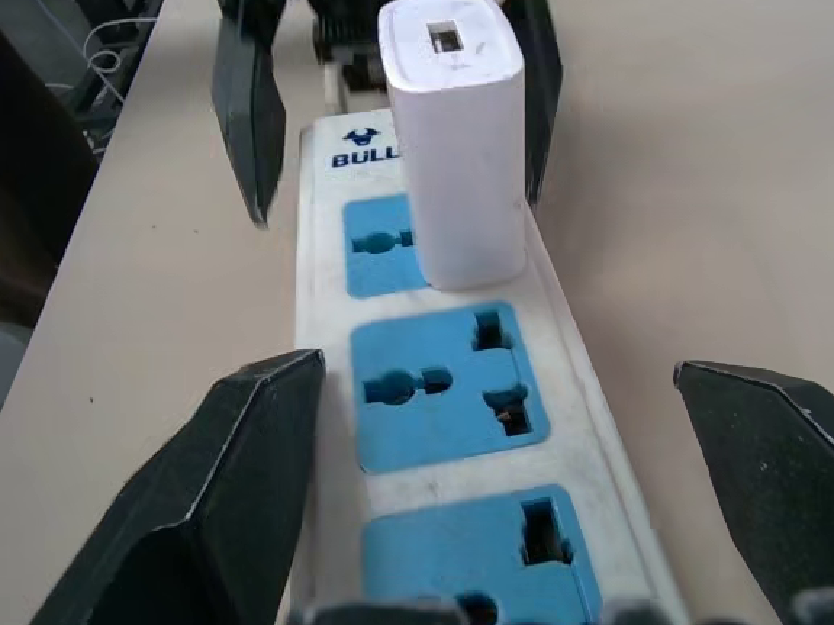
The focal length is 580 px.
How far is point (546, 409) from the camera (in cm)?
9.9
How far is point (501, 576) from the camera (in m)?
0.079
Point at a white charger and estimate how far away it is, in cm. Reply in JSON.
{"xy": [450, 45], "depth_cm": 9.8}
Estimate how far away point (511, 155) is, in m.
0.098
